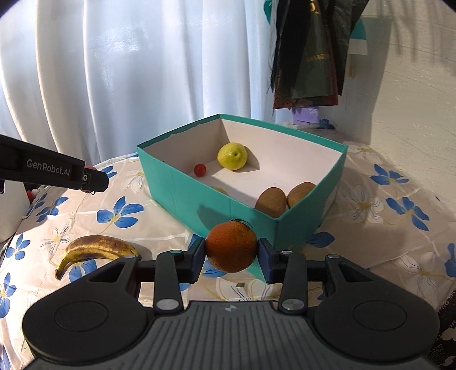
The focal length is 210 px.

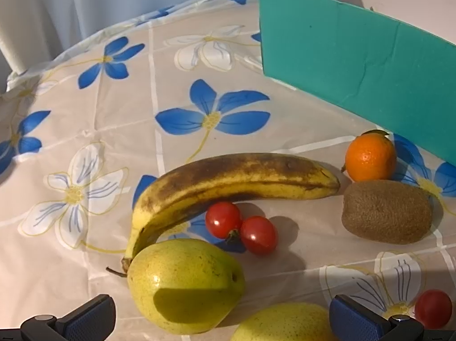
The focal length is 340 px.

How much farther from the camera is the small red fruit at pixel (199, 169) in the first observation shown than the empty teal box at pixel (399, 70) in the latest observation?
21.9 cm

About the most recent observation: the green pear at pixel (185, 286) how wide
6.3 cm

